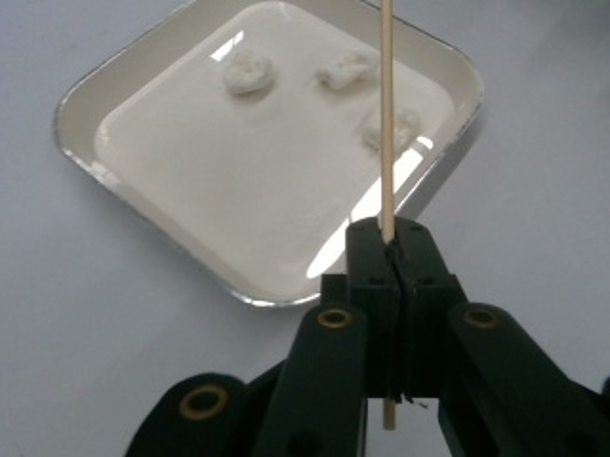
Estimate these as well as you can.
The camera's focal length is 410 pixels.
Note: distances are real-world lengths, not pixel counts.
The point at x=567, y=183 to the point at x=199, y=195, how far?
16.3 centimetres
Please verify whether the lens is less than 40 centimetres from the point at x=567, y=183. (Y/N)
Y
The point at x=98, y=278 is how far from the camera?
17.1 centimetres
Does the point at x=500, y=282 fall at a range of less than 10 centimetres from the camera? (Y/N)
N
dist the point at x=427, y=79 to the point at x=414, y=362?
16.7 centimetres
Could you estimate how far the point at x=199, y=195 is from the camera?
18.3 centimetres
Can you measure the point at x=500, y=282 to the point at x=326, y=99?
11.5 centimetres
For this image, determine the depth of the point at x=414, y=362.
7.5 centimetres
